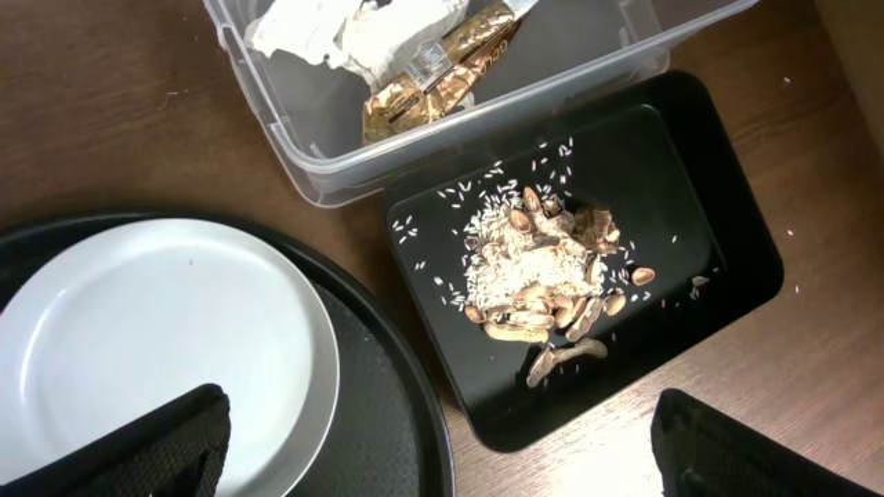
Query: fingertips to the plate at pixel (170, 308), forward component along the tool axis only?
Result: About 16.0 centimeters along the axis.
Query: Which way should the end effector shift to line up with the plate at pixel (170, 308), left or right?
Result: The plate at pixel (170, 308)? left.
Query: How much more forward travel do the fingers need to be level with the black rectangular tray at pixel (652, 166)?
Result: 28.8 centimeters ahead.
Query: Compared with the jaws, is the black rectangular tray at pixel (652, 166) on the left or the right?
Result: Right, I think.
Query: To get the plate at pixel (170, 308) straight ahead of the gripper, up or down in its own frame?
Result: The gripper should go down.
